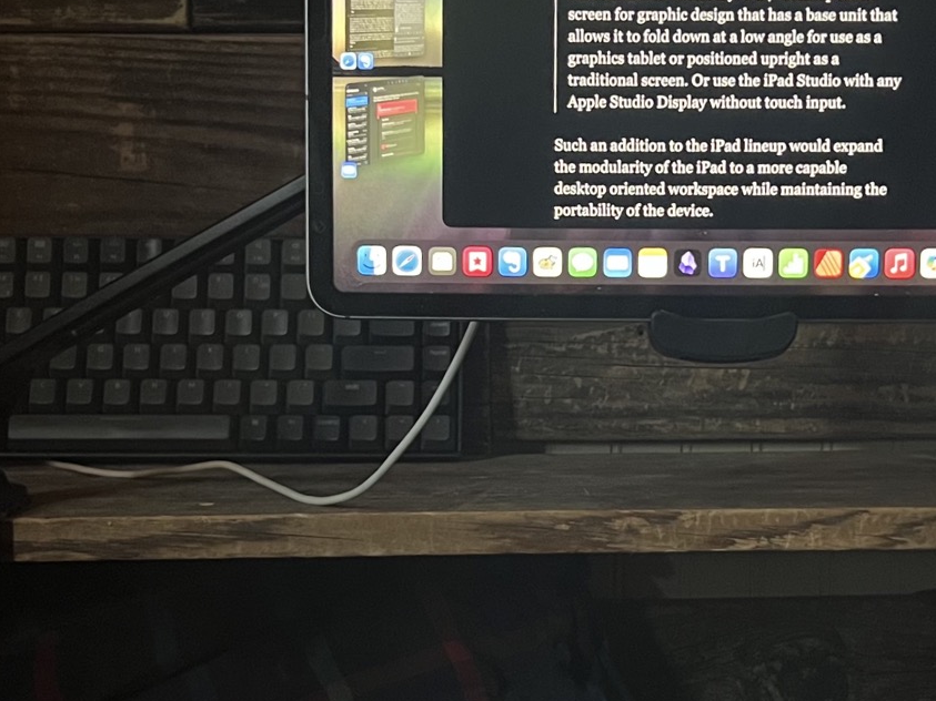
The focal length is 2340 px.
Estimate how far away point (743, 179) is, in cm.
84.8
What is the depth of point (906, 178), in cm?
84.8
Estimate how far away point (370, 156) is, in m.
0.84
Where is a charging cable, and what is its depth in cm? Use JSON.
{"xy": [283, 487], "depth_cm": 85.3}
